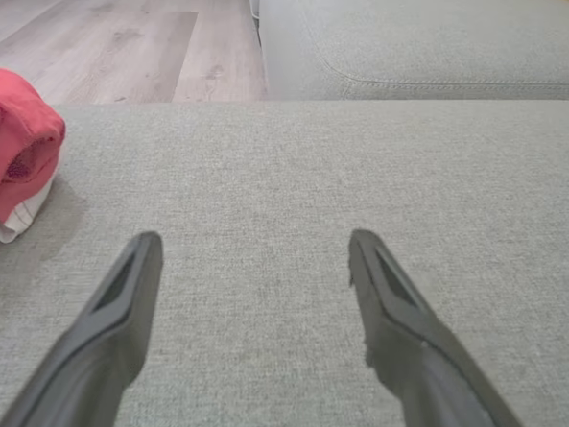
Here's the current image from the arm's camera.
The distance from the camera to pixel [417, 188] is 26.4 cm.
The distance from the camera to pixel [381, 26] is 65.5 cm.
The distance from the camera to pixel [213, 11] is 216.8 cm.
The distance from the camera to pixel [2, 329] is 17.6 cm.
The distance from the camera to pixel [562, 49] is 61.6 cm.
The distance from the camera to pixel [478, 224] is 23.8 cm.
